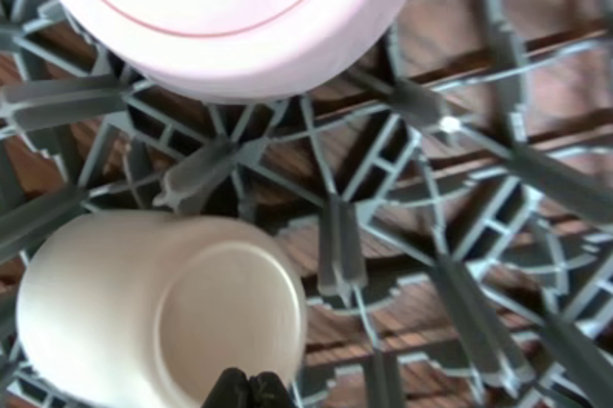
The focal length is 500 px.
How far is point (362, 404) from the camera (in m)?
0.251
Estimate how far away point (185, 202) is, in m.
0.177
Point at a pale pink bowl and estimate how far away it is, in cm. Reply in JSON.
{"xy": [225, 0], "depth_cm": 11.8}
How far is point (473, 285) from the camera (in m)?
0.187
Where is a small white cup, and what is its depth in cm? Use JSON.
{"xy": [160, 322], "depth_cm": 14.1}
